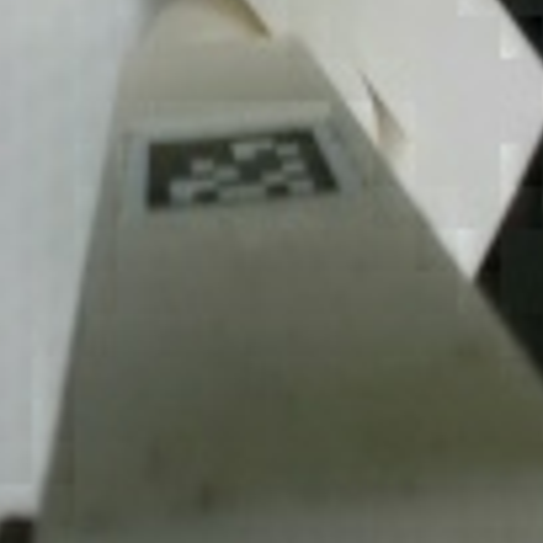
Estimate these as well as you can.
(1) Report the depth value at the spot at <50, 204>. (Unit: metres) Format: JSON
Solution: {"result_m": 0.18}
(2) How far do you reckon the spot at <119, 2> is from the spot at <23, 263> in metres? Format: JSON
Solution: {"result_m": 0.04}
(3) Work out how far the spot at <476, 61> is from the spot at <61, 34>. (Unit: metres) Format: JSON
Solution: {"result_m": 0.08}
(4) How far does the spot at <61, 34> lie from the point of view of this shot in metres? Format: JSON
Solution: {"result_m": 0.17}
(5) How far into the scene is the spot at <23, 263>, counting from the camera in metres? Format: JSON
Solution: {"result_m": 0.18}
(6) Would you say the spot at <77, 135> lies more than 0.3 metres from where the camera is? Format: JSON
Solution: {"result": false}
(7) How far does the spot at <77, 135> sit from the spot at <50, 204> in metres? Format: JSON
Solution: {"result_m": 0.01}
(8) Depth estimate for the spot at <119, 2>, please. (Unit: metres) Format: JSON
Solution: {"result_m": 0.17}
